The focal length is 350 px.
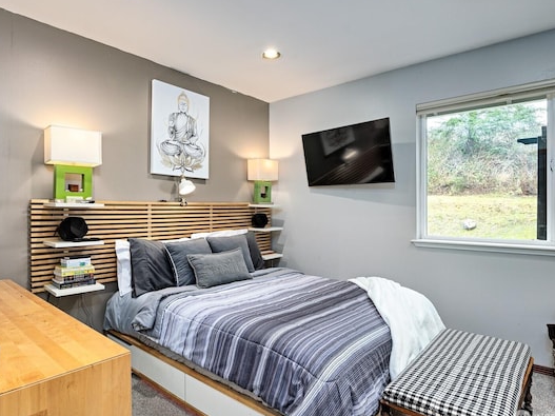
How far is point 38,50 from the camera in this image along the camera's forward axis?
2577mm

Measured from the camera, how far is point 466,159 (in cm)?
324

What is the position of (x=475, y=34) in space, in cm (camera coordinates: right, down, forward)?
(156, -137, 277)

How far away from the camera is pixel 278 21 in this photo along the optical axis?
8.39 feet

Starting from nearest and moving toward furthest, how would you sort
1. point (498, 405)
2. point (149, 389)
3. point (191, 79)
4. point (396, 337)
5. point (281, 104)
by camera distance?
point (498, 405), point (396, 337), point (149, 389), point (191, 79), point (281, 104)

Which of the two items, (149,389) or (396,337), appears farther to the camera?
(149,389)

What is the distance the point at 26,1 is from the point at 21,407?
2572mm

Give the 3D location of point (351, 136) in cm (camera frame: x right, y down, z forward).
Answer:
(78, -76, 373)

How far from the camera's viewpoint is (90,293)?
2.83 metres

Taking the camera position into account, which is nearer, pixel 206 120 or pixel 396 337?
pixel 396 337

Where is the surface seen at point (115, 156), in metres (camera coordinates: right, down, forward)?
(-1.42, -0.45, 3.01)

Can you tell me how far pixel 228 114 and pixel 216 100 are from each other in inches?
8.3

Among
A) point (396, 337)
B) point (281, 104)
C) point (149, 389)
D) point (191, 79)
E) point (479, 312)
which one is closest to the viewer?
point (396, 337)

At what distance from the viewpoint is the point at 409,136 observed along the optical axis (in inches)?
134

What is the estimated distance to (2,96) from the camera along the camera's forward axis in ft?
7.91

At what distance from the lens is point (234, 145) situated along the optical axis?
4107mm

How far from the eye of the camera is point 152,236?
321 centimetres

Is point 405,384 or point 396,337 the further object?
point 396,337

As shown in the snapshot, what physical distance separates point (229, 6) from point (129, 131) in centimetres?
142

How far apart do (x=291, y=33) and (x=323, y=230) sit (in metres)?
2.11

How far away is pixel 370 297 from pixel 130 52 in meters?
2.89

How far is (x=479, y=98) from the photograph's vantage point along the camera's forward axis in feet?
10.0

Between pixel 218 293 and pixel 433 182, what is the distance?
2295mm
